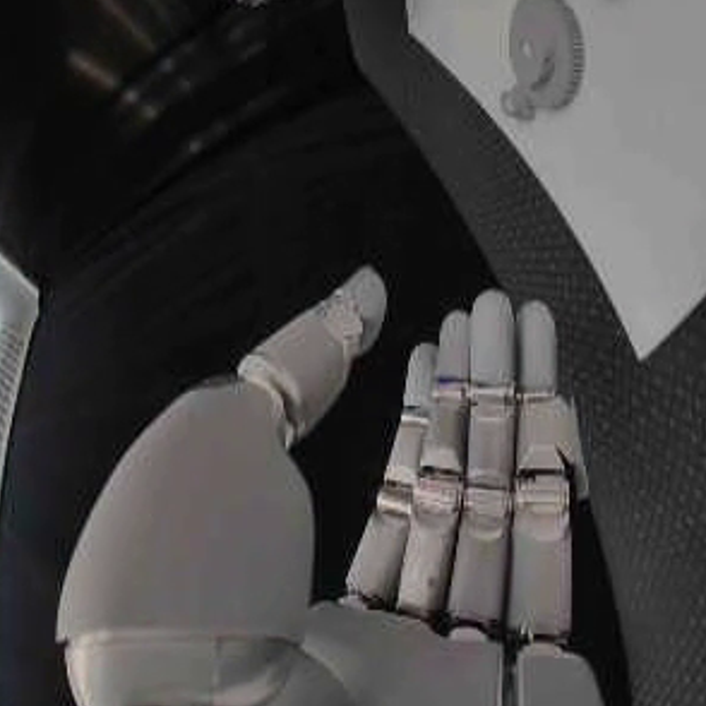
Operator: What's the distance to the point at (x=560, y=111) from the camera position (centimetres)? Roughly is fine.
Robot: 17 centimetres
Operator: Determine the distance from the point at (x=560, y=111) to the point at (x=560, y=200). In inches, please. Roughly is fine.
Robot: 2 inches
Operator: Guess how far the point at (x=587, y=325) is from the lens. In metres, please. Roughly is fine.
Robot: 0.22 metres
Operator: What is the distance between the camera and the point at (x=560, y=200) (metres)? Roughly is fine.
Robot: 0.20 metres
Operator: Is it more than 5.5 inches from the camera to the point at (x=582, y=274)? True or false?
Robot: true
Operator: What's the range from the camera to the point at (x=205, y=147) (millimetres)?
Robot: 1313 millimetres
